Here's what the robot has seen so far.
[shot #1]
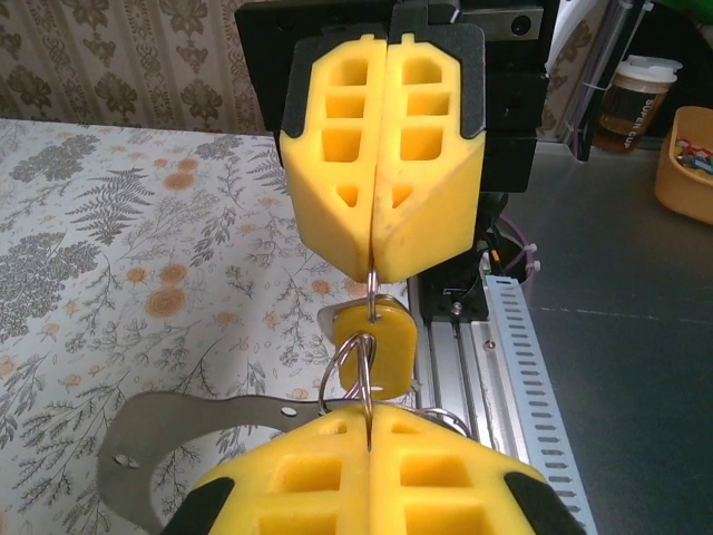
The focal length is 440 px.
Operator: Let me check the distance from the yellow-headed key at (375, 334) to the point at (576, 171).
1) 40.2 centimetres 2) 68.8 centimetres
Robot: 2)
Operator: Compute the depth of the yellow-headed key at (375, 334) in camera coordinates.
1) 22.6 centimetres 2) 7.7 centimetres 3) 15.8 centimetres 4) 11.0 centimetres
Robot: 4)
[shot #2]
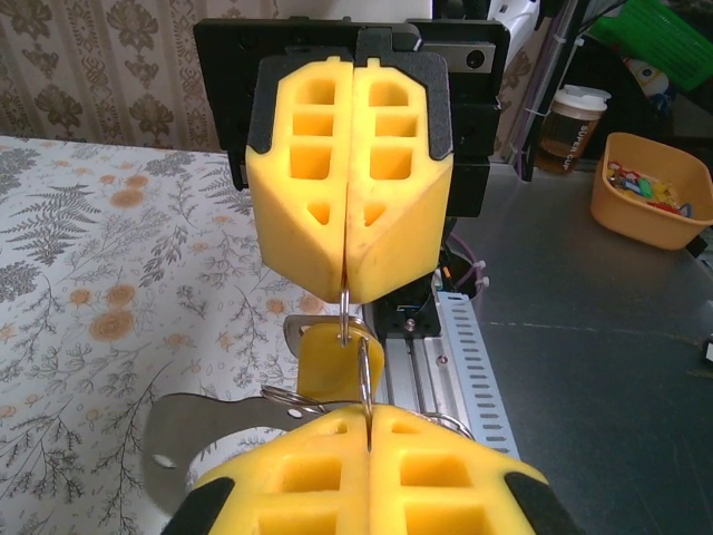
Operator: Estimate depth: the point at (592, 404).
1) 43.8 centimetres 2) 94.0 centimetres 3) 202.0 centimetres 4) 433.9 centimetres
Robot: 1)
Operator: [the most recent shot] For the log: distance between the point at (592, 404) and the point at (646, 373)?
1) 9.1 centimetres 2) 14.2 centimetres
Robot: 1)
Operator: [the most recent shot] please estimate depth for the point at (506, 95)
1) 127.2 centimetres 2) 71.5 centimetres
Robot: 2)
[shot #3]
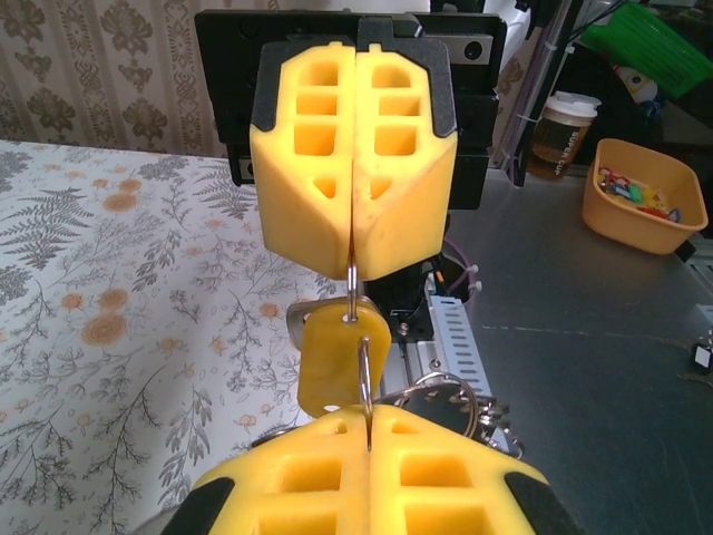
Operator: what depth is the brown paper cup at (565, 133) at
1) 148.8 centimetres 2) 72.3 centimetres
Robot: 2)
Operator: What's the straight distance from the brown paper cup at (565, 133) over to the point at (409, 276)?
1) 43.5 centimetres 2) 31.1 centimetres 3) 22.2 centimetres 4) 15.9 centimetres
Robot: 1)
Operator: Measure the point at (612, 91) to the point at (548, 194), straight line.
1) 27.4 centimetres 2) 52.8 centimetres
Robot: 2)
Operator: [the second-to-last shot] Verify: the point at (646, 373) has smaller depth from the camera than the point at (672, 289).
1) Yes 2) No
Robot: 1)
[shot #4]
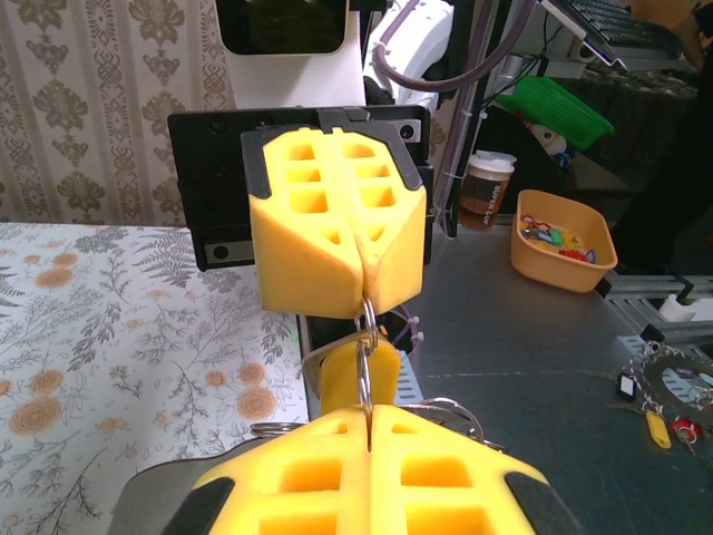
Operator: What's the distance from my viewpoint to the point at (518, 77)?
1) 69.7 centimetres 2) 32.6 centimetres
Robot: 1)
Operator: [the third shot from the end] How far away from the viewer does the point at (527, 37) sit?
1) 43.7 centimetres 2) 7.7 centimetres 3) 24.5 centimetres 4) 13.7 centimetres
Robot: 1)
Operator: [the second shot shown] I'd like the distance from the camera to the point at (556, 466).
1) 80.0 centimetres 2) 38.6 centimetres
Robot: 2)
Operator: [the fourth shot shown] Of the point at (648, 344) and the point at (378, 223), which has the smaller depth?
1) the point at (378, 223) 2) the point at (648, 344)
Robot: 1)
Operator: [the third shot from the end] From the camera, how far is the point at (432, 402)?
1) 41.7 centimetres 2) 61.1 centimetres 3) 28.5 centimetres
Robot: 1)
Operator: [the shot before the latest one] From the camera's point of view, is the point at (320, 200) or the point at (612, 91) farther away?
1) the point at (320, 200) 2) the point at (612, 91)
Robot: 2)
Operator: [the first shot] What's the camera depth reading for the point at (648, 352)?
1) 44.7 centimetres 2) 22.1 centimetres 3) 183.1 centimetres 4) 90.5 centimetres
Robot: 1)
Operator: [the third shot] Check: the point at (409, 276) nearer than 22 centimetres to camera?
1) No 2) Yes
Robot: 1)
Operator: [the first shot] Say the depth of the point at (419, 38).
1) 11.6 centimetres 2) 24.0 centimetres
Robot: 1)
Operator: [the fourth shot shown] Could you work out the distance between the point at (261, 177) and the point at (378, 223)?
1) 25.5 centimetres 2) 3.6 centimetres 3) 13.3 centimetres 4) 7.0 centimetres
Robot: 2)
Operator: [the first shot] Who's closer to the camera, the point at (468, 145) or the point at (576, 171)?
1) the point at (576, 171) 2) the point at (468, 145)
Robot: 2)
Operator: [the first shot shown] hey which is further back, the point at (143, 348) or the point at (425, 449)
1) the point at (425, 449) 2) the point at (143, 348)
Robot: 2)
